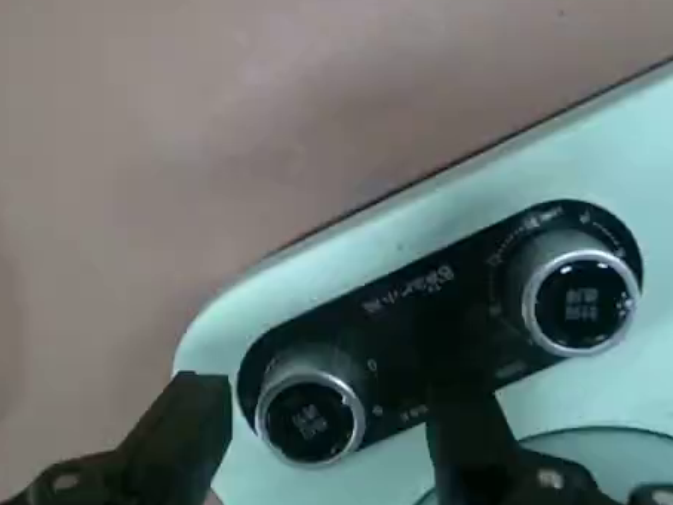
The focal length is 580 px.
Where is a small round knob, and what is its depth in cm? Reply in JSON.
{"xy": [310, 409], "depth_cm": 16.6}
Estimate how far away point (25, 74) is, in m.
0.22
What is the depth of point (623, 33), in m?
0.21
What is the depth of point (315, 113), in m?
0.22
